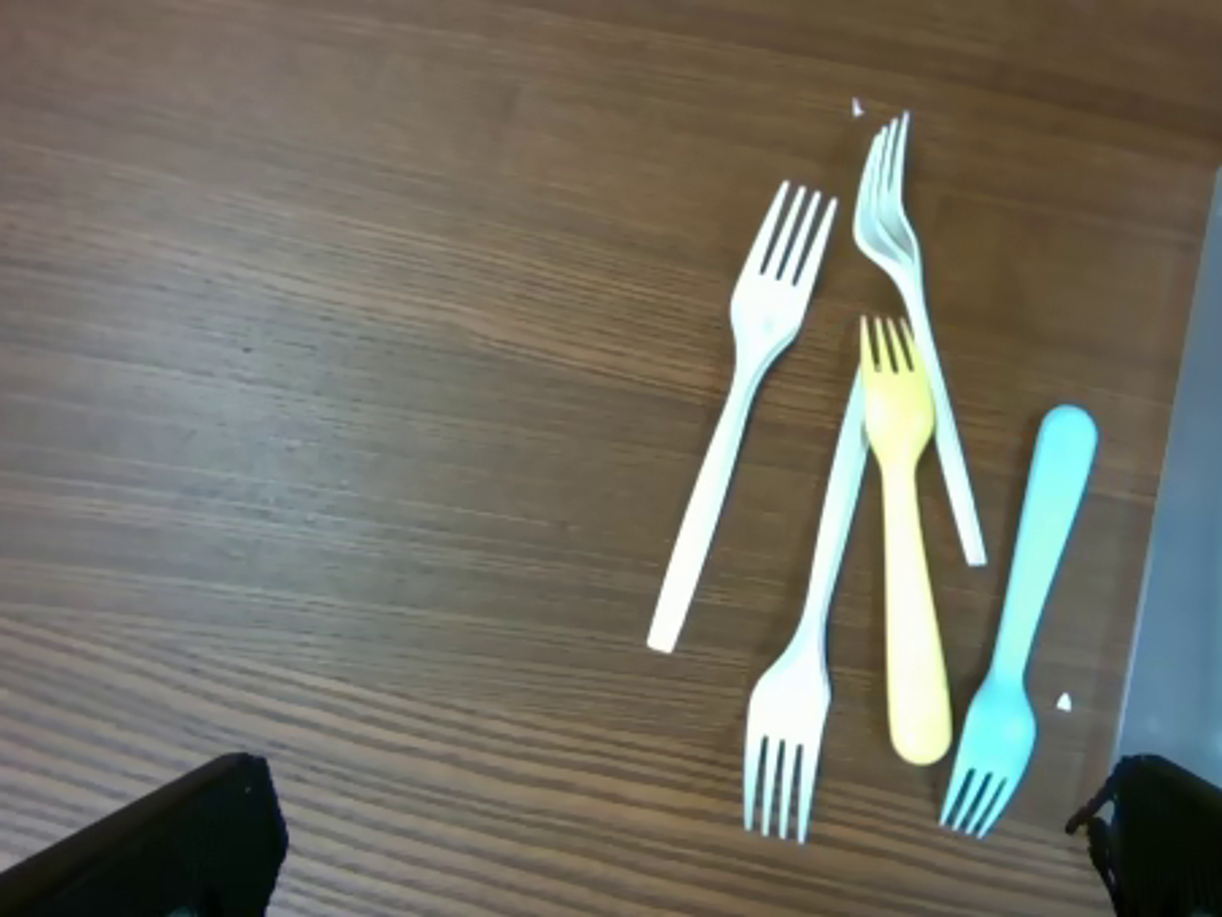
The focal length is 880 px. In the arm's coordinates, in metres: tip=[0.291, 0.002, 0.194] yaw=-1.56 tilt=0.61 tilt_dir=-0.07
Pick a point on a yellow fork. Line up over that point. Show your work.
Yellow fork: pixel (894, 373)
Going straight down, the gripper lands at: (661, 674)
Error right in the picture ≈ 0.081 m
Error up in the picture ≈ 0.107 m
Picture right, in the arm's axes = (cos(yaw), sin(yaw)) = (cos(-1.56), sin(-1.56)) = (0.011, -1.000)
Picture up, in the arm's axes = (-sin(yaw), cos(yaw)) = (1.000, 0.011)
Move = error right · picture right + error up · picture up = 0.081 · (0.011, -1.000) + 0.107 · (1.000, 0.011) = (0.108, -0.080) m
New position = tip + move = (0.291, 0.002) + (0.108, -0.080) = (0.399, -0.078) m
Length of the move = √(0.108² + (-0.080)²) = 0.134 m
Lined up to begin with (within 0.02 m)? 0.134 ≥ 0.02, so no
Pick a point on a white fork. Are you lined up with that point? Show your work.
White fork: pixel (772, 292)
Going straight down, the gripper lands at: (661, 674)
Error right in the picture ≈ 0.037 m
Error up in the picture ≈ 0.136 m
Picture right, in the arm's axes = (cos(yaw), sin(yaw)) = (cos(-1.56), sin(-1.56)) = (0.011, -1.000)
Picture up, in the arm's axes = (-sin(yaw), cos(yaw)) = (1.000, 0.011)
Move = error right · picture right + error up · picture up = 0.037 · (0.011, -1.000) + 0.136 · (1.000, 0.011) = (0.136, -0.036) m
New position = tip + move = (0.291, 0.002) + (0.136, -0.036) = (0.427, -0.034) m
Length of the move = √(0.136² + (-0.036)²) = 0.141 m
Lined up (within 0.02 m)? 0.141 ≥ 0.02, so no
